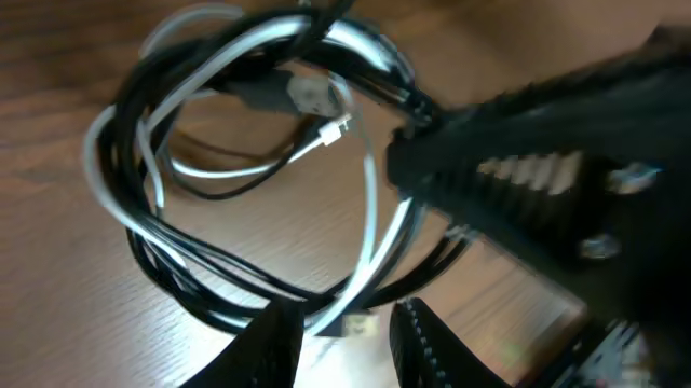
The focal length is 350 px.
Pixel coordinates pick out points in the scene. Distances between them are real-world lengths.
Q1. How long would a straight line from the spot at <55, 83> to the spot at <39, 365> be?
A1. 15.6 centimeters

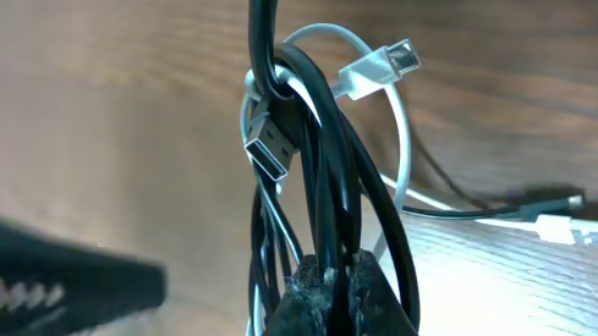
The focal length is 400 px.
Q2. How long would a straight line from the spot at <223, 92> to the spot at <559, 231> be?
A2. 26.2 centimeters

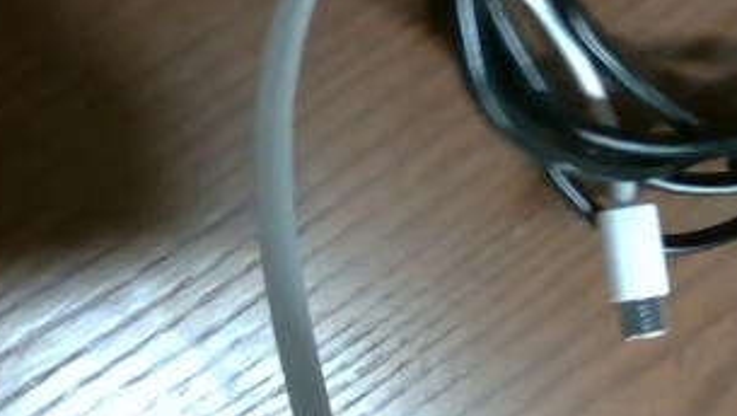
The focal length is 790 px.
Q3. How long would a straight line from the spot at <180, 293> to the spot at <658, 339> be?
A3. 11.2 centimeters

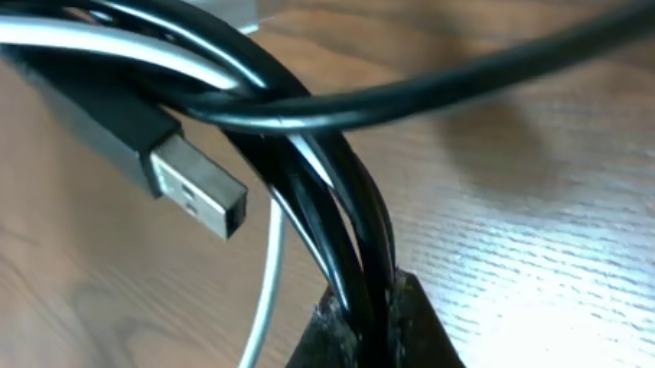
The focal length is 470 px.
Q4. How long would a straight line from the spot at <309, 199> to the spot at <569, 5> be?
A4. 11.5 centimeters

